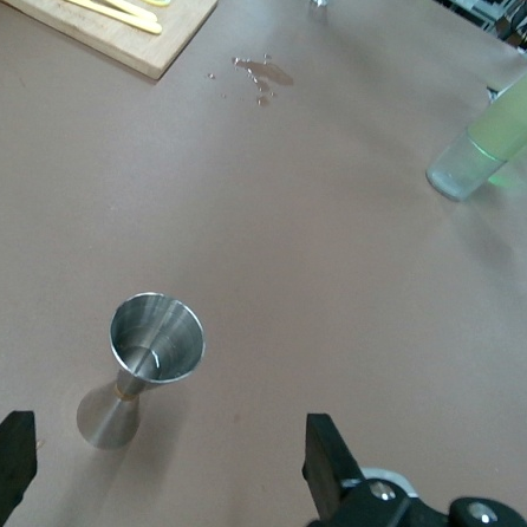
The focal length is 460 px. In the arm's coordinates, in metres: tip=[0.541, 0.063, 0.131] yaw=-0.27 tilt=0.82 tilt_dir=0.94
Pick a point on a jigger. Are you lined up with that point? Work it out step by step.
Jigger: at (156, 332)
Where the gripper would land if it went straight down: (102, 495)
Offset right in the picture ≈ 0.005 m
Offset up in the picture ≈ 0.062 m
Picture right, in the arm's axes = (cos(yaw), sin(yaw)) = (cos(-0.27), sin(-0.27)) = (0.964, -0.267)
Picture up, in the arm's axes = (-sin(yaw), cos(yaw)) = (0.267, 0.964)
Move = offset right × picture right + offset up × picture up = 0.005 × (0.964, -0.267) + 0.062 × (0.267, 0.964) = (0.021, 0.058) m
Target = tip + move = (0.541, 0.063) + (0.021, 0.058) = (0.562, 0.121) m
Distance to move = √(0.021² + 0.058²) = 0.062 m
Lined up (within 0.02 m)? 0.062 ≥ 0.02, so no
